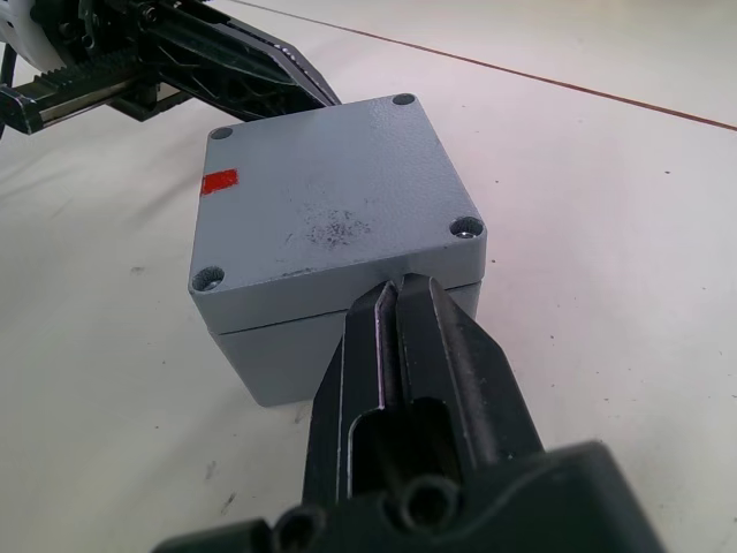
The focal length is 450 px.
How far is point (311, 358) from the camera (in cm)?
12.1
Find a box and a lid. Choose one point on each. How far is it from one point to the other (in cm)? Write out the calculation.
Box: at (276, 356), depth ~ 11.9 cm
Lid: at (334, 183), depth ~ 11.7 cm
Offset across the image ~ 4.8 cm
Depth offset = 11.9 - 11.7 = 0.2 cm
Straight-line distance = sqrt(offset across the image**2 + depth offset**2) = sqrt(4.8**2 + 0.2**2) = 4.8 cm
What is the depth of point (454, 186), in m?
0.112
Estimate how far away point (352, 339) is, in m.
0.085
